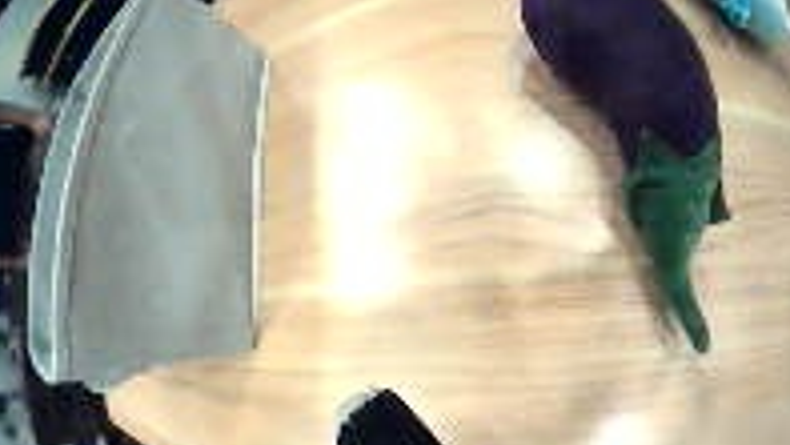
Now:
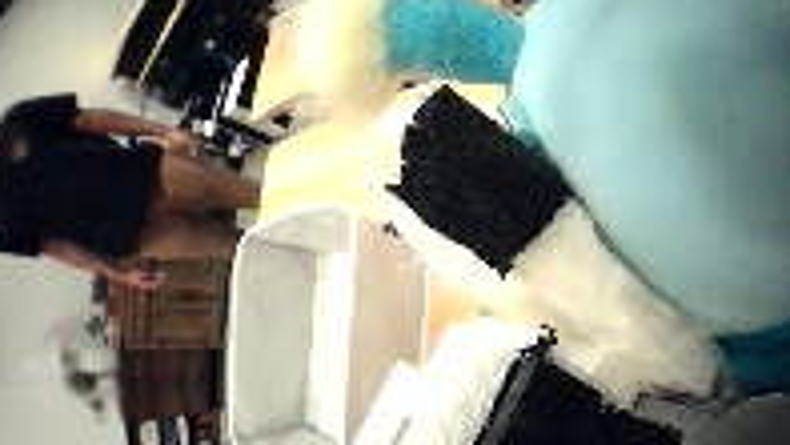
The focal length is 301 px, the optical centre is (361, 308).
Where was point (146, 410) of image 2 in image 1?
[60, 434]
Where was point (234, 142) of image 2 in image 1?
hidden
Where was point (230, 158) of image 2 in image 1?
hidden
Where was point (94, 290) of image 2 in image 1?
out of view
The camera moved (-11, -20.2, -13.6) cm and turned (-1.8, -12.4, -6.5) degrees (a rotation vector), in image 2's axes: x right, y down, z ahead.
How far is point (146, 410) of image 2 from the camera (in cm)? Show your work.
In image 1: (60, 434)
Lens distortion: too large to triangulate
Depth by eye ≈ 184.9 cm
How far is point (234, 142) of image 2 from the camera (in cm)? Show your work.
In image 1: hidden, so can't triangulate
Depth by eye ≈ 217.9 cm
